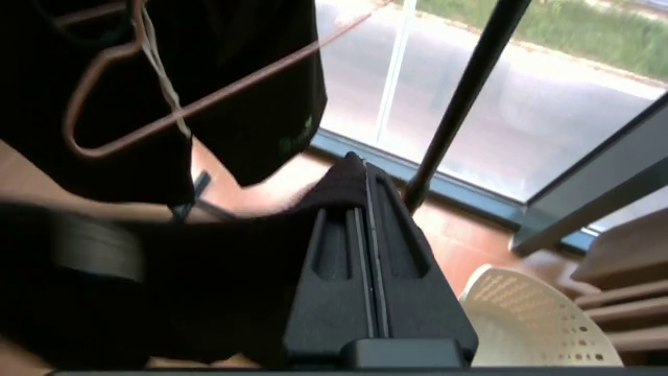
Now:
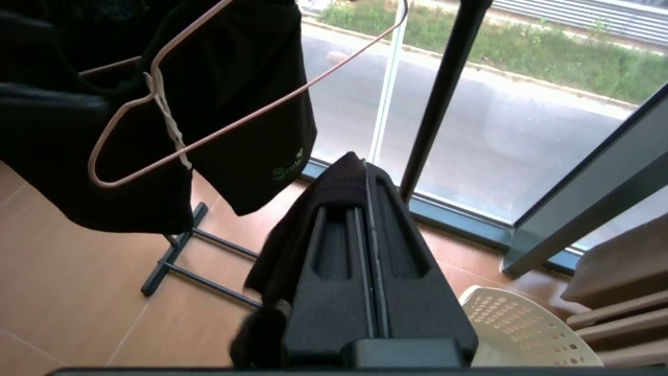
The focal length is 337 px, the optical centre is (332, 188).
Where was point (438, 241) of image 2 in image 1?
[447, 217]
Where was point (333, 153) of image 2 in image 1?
[341, 121]
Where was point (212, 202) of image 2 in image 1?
[214, 171]
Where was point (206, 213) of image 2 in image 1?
[208, 182]
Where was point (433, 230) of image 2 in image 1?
[442, 205]
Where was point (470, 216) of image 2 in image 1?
[481, 192]
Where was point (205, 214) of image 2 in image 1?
[207, 183]
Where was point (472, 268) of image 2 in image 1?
[480, 245]
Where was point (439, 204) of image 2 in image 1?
[450, 179]
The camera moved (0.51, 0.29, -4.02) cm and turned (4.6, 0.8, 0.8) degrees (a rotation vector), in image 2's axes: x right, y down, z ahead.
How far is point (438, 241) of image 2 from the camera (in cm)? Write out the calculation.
In image 1: (447, 217)
Lens distortion: small
Without the rotation = (447, 217) rotated by (-4.6, -0.8, -0.8) degrees = (443, 243)
Parallax in x = 443 - 438 = 5 px, too small to triangulate
Depth: about 134.9 cm
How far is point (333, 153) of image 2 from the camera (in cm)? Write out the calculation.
In image 1: (341, 121)
Lens distortion: small
Without the rotation = (341, 121) rotated by (-4.6, -0.8, -0.8) degrees = (335, 149)
Parallax in y = 149 - 153 = -4 px, too small to triangulate
Depth: about 152.6 cm
